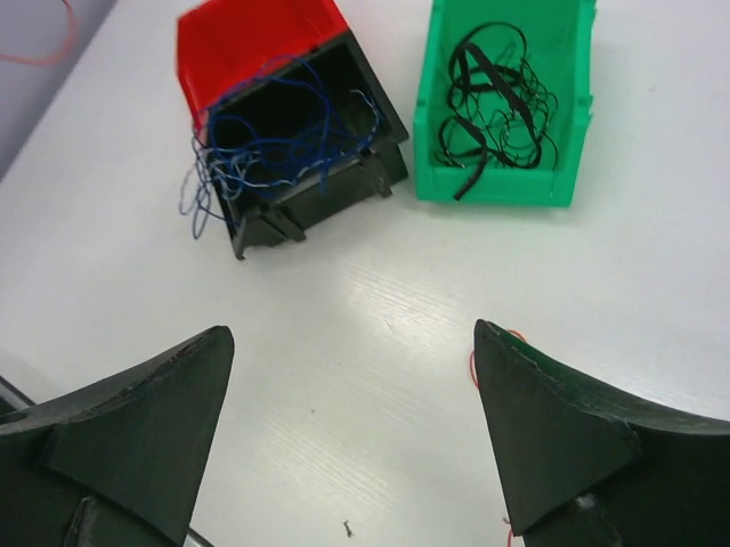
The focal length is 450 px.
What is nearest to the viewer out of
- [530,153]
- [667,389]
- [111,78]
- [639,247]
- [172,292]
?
[667,389]

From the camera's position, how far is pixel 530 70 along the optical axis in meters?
0.396

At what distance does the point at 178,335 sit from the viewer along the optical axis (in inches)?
16.84

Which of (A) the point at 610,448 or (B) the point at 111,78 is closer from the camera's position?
(A) the point at 610,448

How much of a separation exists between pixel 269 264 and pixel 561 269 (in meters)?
0.255

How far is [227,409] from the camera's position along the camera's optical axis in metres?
0.395

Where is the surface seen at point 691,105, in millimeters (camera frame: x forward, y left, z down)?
(366, -267, -141)

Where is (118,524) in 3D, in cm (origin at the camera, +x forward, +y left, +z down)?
(8.2, 4.6, 4.5)

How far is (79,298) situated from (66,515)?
476 mm

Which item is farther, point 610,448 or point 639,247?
point 639,247

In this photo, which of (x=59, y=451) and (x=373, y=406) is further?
(x=373, y=406)

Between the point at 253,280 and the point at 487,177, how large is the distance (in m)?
0.228

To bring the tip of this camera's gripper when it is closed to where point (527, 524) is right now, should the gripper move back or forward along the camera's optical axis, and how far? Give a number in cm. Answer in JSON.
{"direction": "back", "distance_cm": 4.9}

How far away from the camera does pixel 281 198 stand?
1.144 ft

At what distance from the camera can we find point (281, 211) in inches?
14.19

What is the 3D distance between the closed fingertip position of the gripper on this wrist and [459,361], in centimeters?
22.7

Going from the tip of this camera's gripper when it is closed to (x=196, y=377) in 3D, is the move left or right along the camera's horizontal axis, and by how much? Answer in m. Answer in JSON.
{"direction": "left", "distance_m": 0.039}

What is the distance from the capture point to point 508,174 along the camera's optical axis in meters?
0.343

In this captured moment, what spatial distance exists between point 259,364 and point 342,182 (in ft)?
0.573

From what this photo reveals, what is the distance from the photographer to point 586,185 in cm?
36.9

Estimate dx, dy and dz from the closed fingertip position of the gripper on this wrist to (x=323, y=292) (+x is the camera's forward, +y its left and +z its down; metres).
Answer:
(0.254, 0.034, -0.005)

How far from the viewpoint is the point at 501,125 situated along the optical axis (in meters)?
0.384

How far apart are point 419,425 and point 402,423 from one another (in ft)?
0.045

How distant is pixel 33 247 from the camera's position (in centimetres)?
50.4

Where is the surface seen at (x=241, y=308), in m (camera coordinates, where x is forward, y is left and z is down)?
(0.419, 0.117, 0.029)

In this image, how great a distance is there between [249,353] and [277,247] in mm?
101

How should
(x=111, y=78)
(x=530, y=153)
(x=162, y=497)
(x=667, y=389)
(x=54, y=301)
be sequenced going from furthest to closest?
(x=111, y=78), (x=54, y=301), (x=530, y=153), (x=667, y=389), (x=162, y=497)
